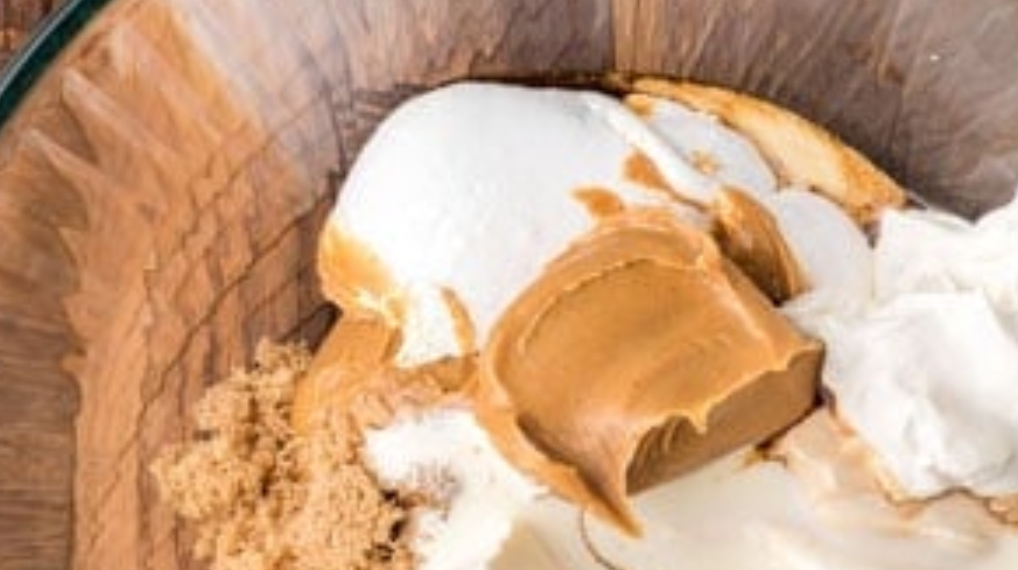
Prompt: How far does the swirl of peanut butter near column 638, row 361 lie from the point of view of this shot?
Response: 642 millimeters

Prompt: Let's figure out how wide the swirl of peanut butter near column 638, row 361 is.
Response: 60 millimeters

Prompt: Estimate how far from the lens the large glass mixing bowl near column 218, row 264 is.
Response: 693 millimeters

